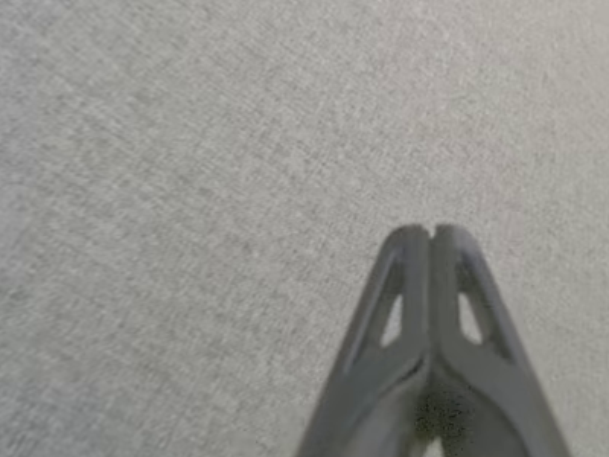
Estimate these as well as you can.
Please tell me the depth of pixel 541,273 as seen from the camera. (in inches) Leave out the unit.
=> 9.3
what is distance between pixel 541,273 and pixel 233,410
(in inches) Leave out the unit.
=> 4.6
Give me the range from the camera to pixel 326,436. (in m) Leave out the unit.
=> 0.073
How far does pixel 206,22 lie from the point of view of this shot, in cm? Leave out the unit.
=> 20.7
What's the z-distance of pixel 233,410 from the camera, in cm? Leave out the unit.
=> 16.8
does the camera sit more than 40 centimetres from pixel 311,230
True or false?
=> false
